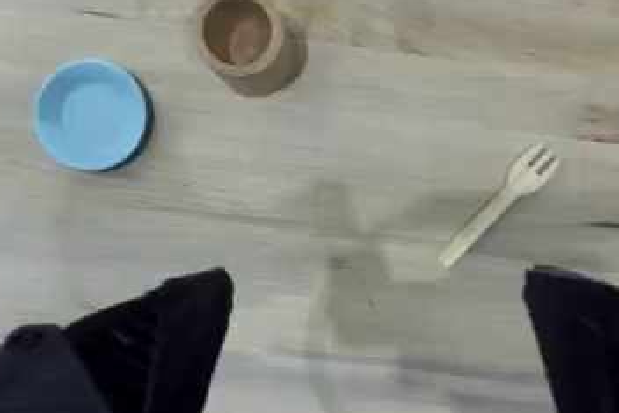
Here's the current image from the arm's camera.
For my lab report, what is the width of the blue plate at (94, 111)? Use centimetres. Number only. 8.0
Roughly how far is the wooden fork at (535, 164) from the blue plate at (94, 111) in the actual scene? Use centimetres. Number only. 31.5
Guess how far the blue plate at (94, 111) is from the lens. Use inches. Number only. 18.0
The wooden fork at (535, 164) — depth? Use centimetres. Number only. 45.7
